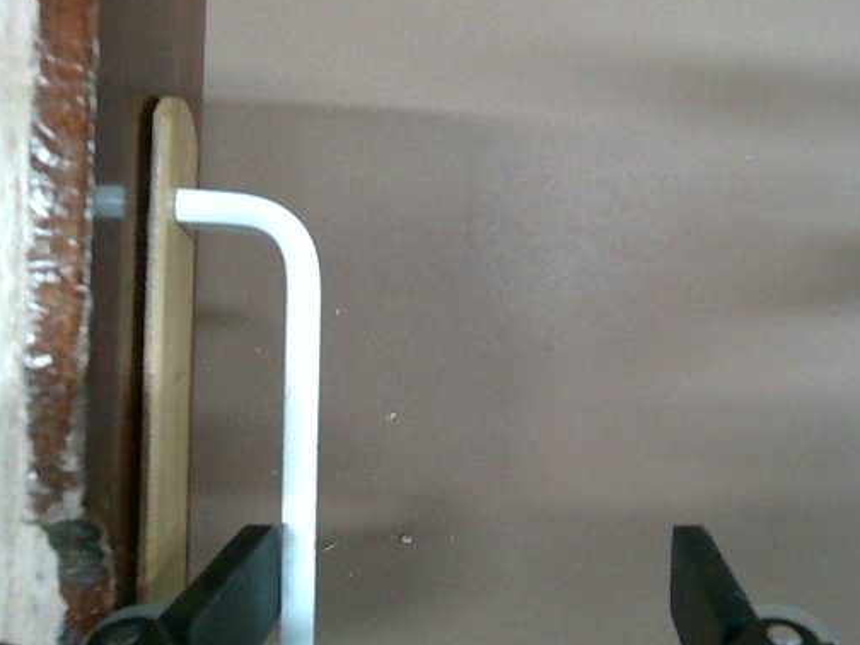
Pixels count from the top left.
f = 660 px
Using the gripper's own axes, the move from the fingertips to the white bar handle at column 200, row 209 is 5.6 cm left, 8.6 cm up and 1.9 cm back.
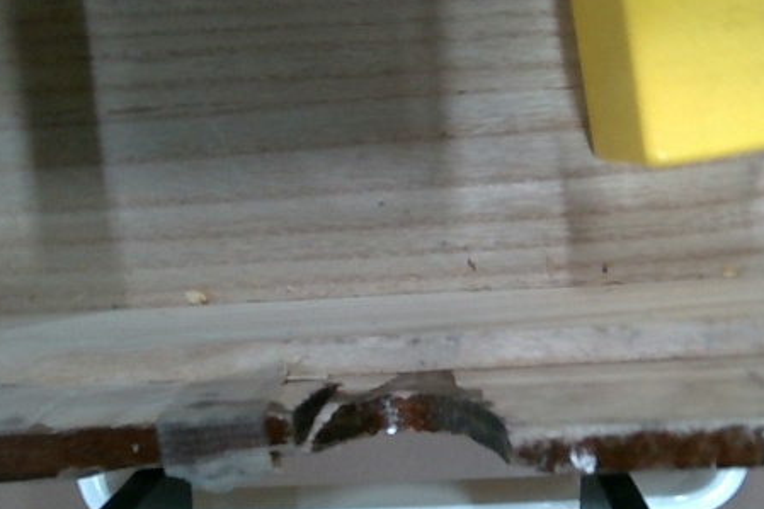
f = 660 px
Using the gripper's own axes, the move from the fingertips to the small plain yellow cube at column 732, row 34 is 8.0 cm right, 10.9 cm up and 0.4 cm back.
